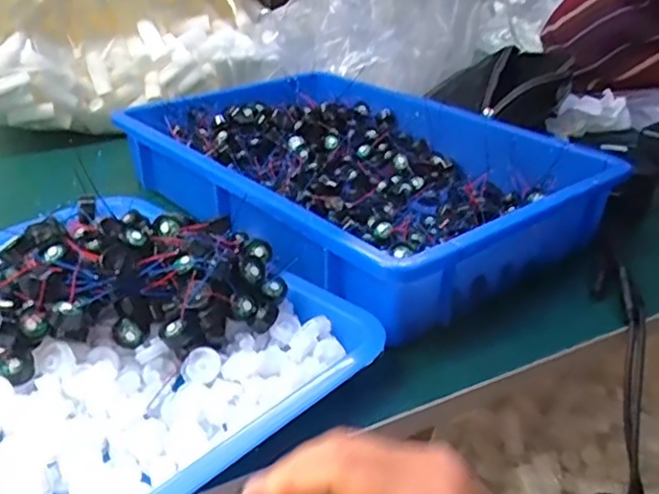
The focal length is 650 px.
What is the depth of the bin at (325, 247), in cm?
60.6
